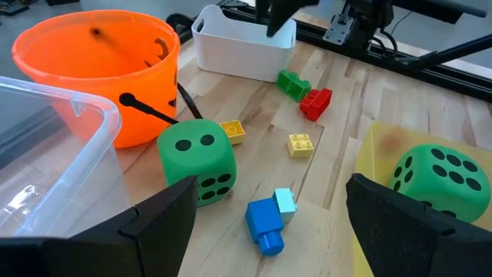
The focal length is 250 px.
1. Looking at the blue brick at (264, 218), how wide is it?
3.9 centimetres
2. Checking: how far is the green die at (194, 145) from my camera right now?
27.8 centimetres
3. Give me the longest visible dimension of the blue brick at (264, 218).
6.0 centimetres
